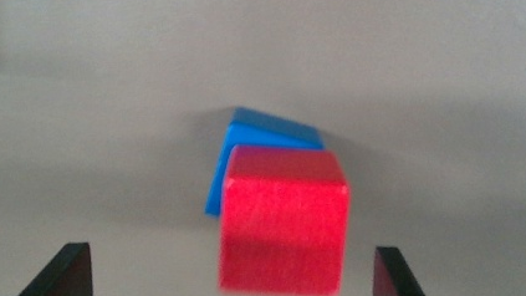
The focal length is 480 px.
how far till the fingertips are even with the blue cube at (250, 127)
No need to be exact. About 8 centimetres, forward only.
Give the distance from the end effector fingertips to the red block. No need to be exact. The fingertips are 3 centimetres from the red block.
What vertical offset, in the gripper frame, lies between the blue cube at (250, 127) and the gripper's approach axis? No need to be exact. Looks like 3 centimetres up.
